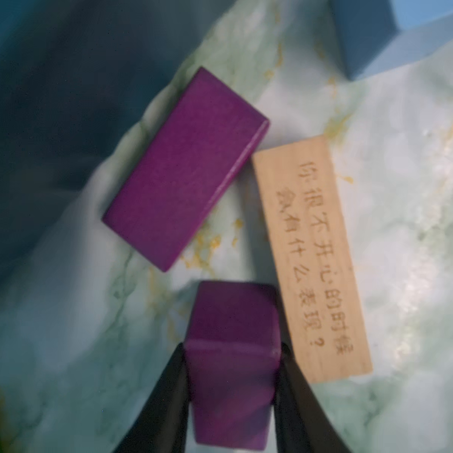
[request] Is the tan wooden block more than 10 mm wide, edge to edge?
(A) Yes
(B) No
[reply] A
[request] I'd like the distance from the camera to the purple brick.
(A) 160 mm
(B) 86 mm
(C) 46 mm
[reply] B
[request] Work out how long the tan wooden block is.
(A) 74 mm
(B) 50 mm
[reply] A
